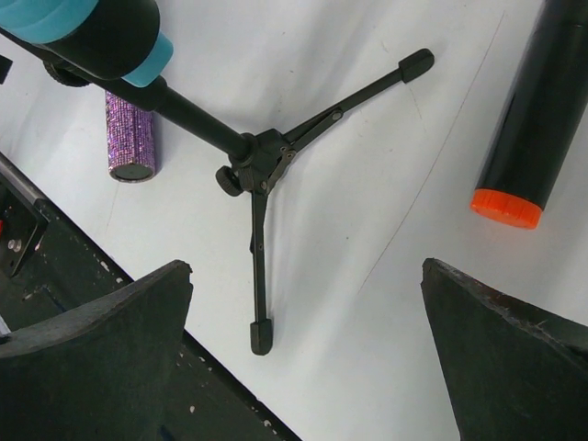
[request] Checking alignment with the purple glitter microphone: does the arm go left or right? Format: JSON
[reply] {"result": "left"}
